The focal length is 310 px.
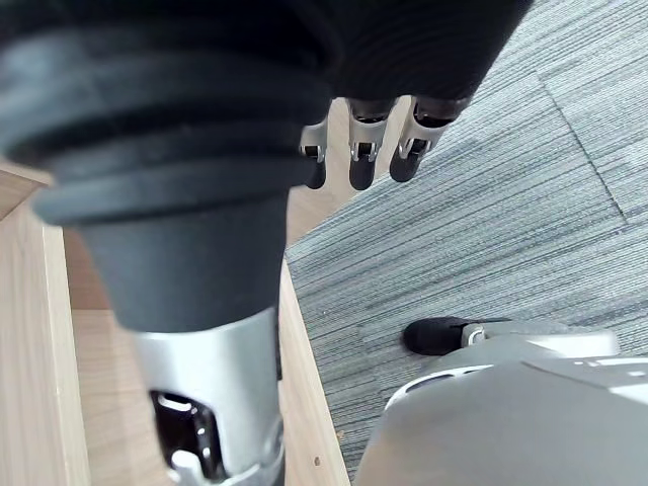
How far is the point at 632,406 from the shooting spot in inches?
3.50

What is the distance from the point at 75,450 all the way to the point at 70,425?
20mm

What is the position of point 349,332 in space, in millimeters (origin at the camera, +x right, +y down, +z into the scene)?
(72, 158, 629)

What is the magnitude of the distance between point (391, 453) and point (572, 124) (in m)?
0.639

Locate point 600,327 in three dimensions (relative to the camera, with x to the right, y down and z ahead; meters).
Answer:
(0.441, 0.110, 0.462)

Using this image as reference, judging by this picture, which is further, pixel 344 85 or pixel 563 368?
pixel 563 368

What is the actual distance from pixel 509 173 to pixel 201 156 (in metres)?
0.632

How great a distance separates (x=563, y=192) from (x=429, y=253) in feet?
0.766

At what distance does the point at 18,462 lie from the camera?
0.272 m

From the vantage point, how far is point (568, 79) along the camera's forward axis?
519 mm

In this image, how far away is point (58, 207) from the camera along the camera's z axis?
0.044 meters

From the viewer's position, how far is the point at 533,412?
0.331 ft

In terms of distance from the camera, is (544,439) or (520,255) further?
(520,255)

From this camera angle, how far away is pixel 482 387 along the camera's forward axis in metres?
0.126

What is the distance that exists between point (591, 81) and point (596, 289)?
35.2cm

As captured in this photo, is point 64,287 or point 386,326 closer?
point 64,287

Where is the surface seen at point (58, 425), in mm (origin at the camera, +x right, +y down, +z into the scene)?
(-215, 142, 252)

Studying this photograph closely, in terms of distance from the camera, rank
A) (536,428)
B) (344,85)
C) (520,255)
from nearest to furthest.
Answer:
(344,85) < (536,428) < (520,255)

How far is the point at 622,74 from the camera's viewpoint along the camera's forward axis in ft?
1.592

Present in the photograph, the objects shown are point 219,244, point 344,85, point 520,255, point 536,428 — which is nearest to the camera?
point 219,244

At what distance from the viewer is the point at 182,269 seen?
0.152ft

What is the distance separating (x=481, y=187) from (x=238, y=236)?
0.614 m

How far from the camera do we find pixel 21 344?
0.951 ft
